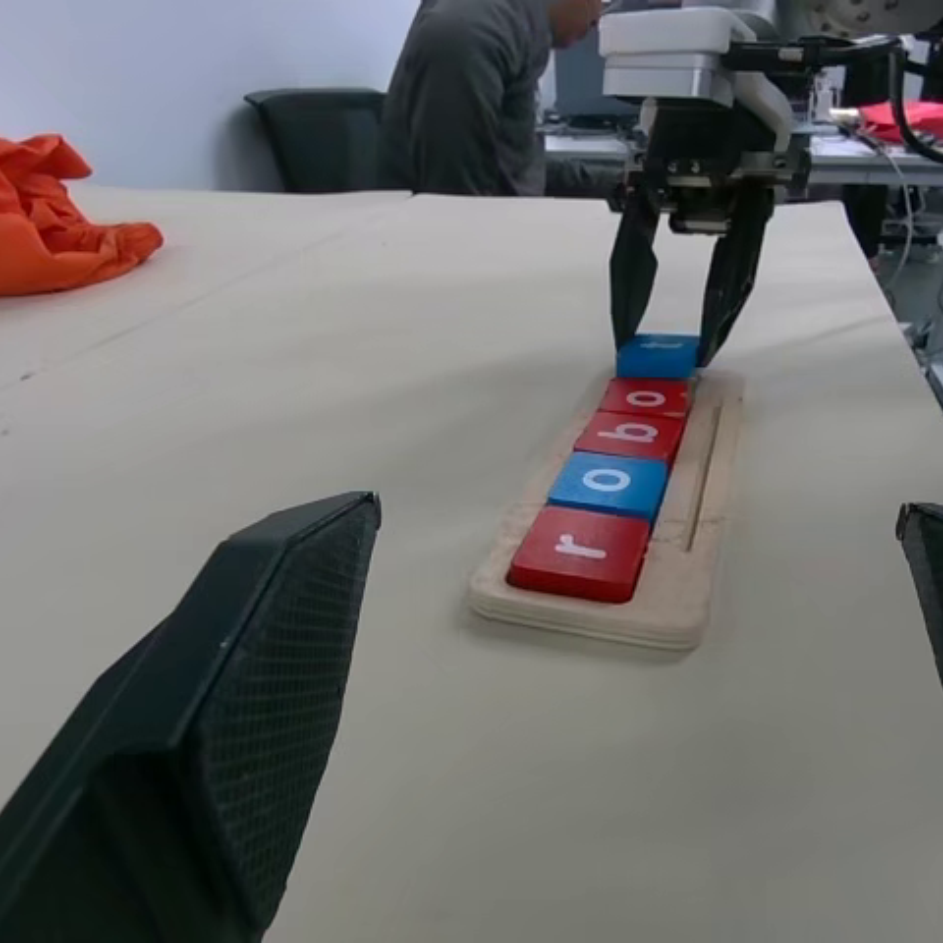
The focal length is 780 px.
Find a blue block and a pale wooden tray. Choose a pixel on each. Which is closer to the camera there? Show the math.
Blue block: pixel (596, 482), depth ≈ 22.3 cm
Pale wooden tray: pixel (666, 613), depth ≈ 17.6 cm
Compare the depths: 17.6 < 22.3
Answer: pale wooden tray
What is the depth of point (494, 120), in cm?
99.8
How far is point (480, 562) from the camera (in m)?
0.206
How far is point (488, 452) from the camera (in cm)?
26.5
